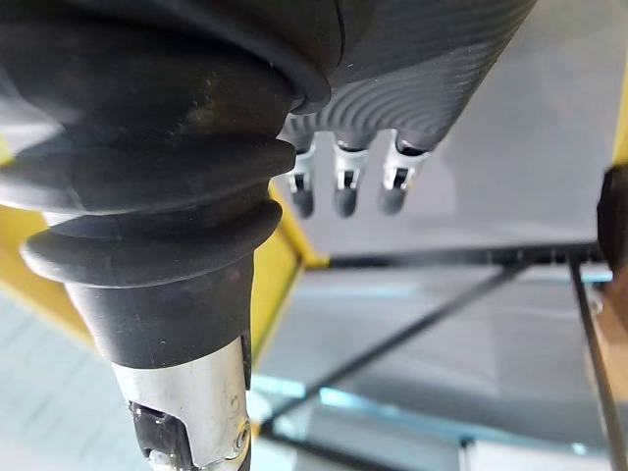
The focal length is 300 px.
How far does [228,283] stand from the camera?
0.070 meters

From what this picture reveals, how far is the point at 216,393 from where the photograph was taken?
8.1 centimetres

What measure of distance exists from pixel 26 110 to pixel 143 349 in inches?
2.11

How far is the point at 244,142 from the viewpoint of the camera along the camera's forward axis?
5.7 centimetres

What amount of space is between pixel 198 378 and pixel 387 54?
0.089 metres

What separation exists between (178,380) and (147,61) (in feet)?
0.234

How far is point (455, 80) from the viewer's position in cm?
7.1

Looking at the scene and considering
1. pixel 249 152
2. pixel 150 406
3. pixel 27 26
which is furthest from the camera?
pixel 150 406

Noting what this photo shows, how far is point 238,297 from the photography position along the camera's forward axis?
75mm

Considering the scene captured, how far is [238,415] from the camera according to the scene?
8.8 centimetres

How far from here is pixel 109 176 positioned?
1.84 inches

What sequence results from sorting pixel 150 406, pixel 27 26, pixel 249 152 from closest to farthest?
pixel 27 26 < pixel 249 152 < pixel 150 406

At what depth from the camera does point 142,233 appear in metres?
0.056

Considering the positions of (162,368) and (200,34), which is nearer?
(200,34)

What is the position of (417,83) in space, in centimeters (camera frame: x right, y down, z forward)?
(2.7, -3.9, 7.1)

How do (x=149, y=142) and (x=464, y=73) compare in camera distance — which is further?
(x=464, y=73)

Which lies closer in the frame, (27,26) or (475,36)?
(27,26)

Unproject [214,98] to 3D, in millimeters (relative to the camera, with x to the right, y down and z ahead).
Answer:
(-15, -25, 50)

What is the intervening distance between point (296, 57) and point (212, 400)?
0.084 metres

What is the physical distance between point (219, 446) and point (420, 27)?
112 millimetres

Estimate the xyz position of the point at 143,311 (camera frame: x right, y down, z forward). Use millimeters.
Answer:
(-37, 14, 67)

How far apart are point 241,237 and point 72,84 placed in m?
0.036

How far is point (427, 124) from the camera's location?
0.303ft
